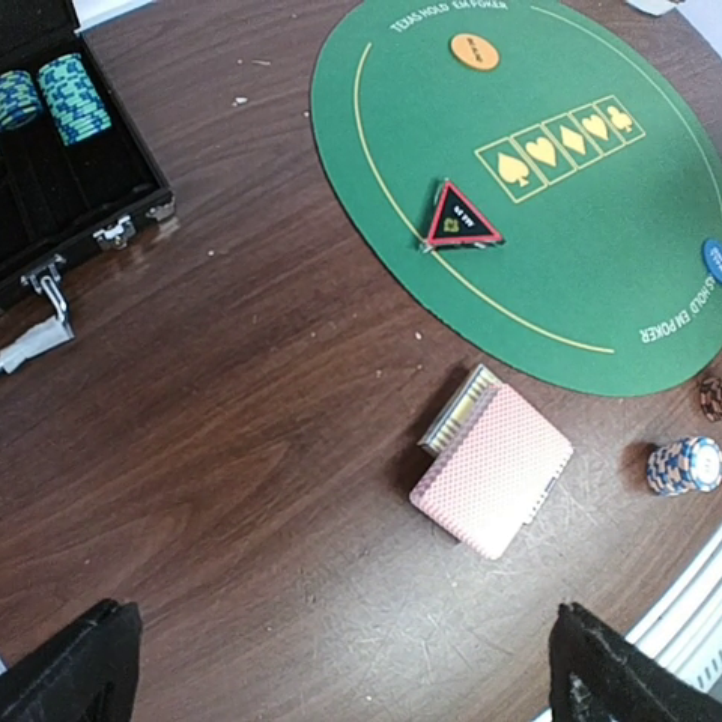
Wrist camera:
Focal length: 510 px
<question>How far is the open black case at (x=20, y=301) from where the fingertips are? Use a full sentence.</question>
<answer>The Euclidean distance from the gripper fingertips to the open black case at (x=20, y=301) is 0.321 meters.</answer>
